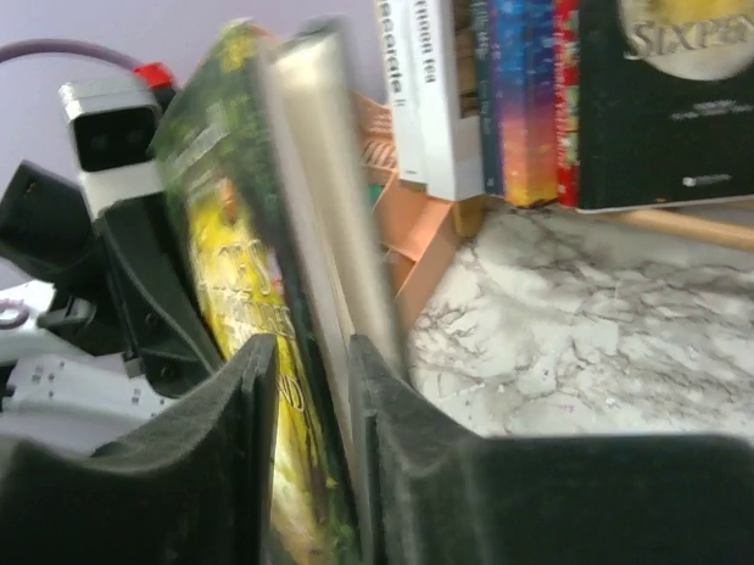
Question: The gripper must shift which way to line up with the cover at <212, 141>, left or right?
Answer: Left

Question: How much does the wrist need to advance for the fingertips to be even with the cover at <212, 141>? A rough figure will do.
Answer: 6 centimeters

